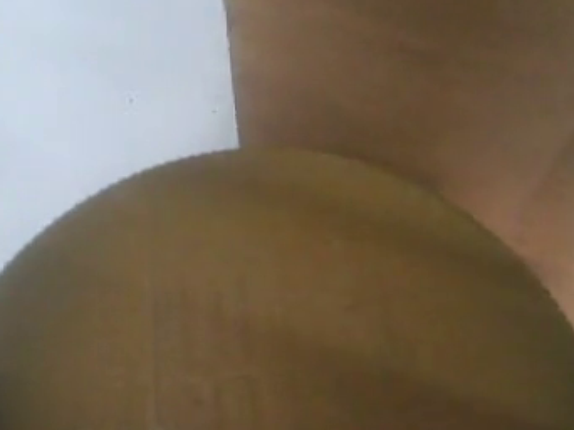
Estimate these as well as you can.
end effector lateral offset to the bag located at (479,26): Right: 3.3 cm
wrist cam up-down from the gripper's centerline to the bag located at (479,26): Up: 4.8 cm
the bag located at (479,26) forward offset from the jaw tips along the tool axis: 2.7 cm
